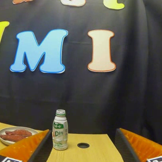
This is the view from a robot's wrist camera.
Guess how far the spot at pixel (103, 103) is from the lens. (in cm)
73 cm.
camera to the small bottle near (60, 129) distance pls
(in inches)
19 in.
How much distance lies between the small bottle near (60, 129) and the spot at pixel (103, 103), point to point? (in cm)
34 cm.
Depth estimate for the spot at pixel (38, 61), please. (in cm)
73 cm.
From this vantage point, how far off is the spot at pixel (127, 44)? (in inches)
29 in.
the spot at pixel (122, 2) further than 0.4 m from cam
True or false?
True.
